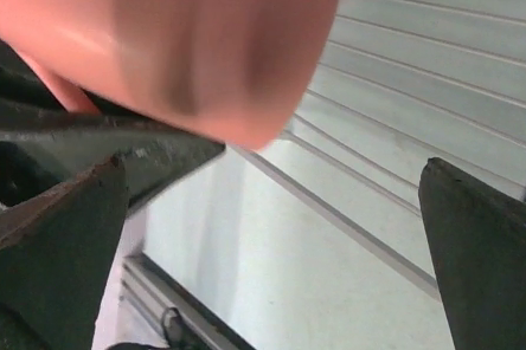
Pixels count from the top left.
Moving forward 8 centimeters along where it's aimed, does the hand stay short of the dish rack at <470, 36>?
Yes
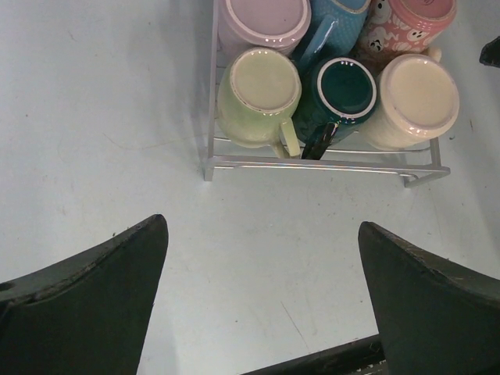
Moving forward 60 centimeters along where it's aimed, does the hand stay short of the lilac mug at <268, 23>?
No
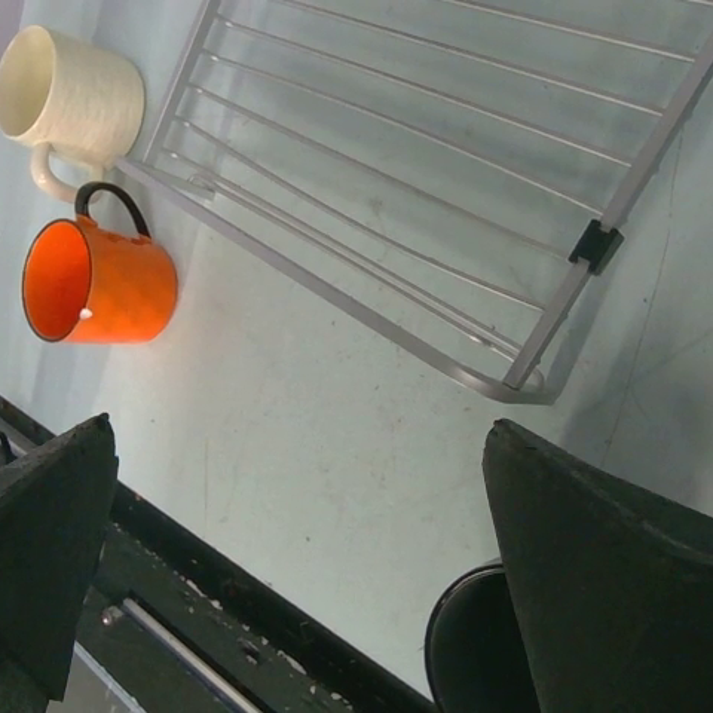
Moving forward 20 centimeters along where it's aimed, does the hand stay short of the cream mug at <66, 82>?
Yes
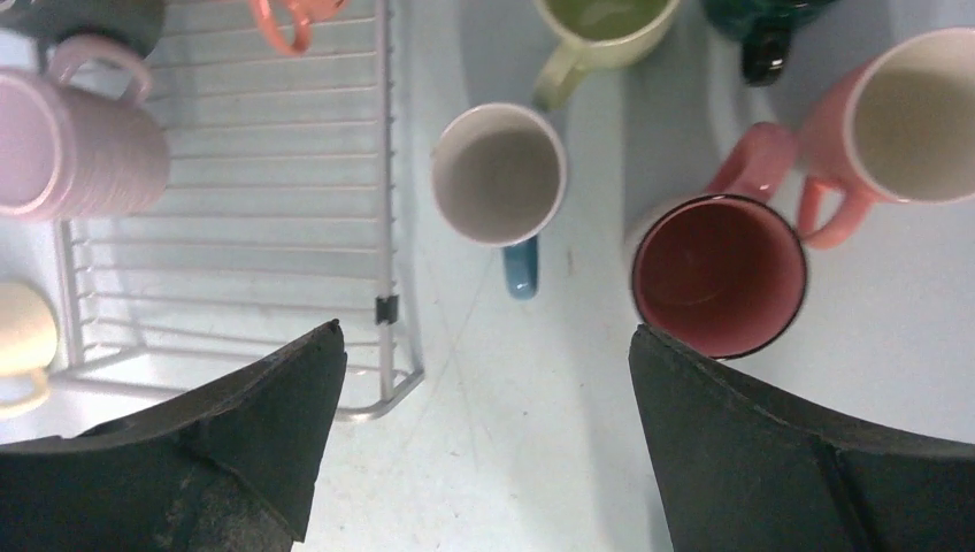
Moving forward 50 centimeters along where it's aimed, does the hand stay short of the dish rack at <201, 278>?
No
